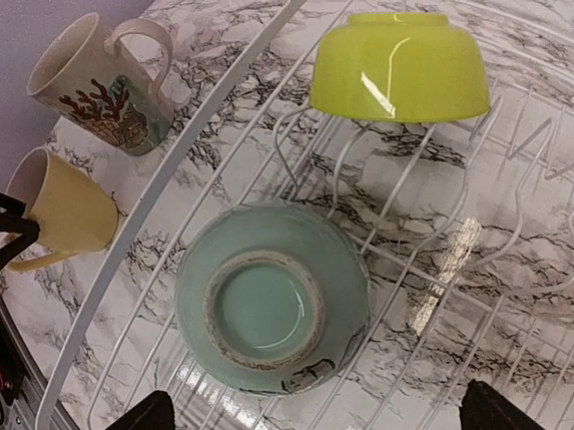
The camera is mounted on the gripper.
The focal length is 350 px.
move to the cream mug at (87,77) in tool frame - left: 180 mm; up: 108 mm; forward: 190 mm
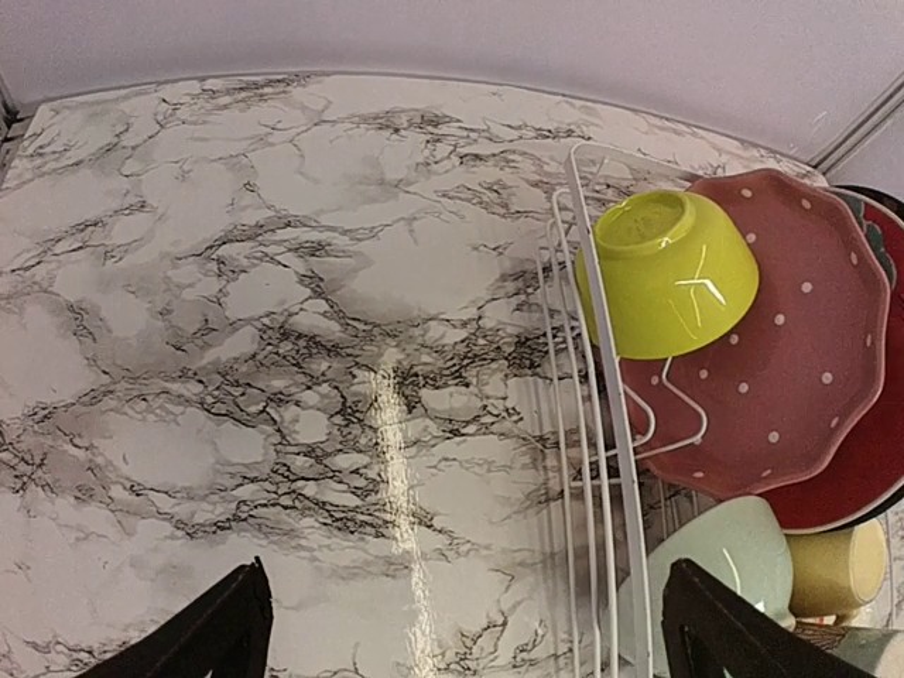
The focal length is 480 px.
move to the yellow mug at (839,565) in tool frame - right: 213 mm; down: 105 mm; forward: 61 mm
